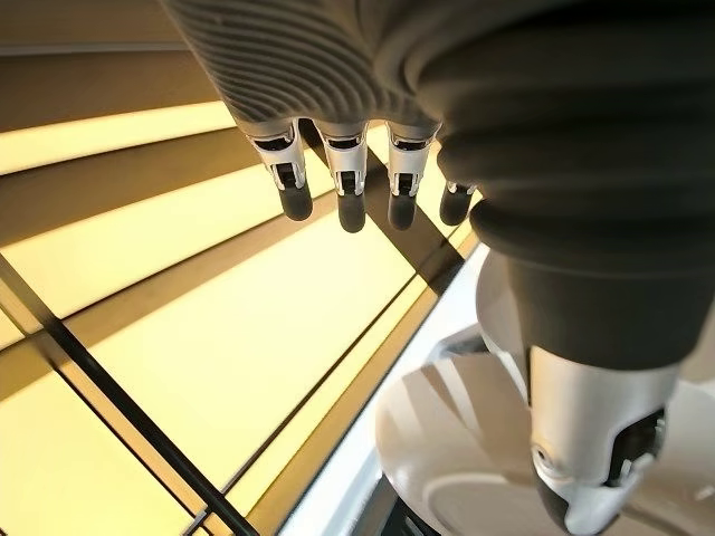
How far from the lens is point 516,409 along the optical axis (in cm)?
12.4

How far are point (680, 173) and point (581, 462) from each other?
6.7cm

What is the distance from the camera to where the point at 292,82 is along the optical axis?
0.067 m

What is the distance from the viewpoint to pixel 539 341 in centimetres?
6.5

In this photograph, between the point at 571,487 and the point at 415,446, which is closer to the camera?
the point at 571,487

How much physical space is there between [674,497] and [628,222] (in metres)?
0.215

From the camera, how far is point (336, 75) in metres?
0.062

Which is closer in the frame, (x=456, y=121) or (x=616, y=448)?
(x=456, y=121)

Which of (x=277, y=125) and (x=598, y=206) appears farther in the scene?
(x=277, y=125)

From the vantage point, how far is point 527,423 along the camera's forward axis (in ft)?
0.397

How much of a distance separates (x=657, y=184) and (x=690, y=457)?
7.94 inches

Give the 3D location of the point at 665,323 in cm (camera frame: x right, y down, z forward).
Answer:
(4.5, 0.5, 5.2)

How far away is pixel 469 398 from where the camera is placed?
136mm

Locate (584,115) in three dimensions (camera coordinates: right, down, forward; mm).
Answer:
(26, -20, 41)

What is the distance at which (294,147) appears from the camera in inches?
4.65

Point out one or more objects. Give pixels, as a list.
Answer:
- plates [469,468]

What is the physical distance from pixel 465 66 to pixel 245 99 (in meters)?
0.048

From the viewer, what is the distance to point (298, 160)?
124 mm
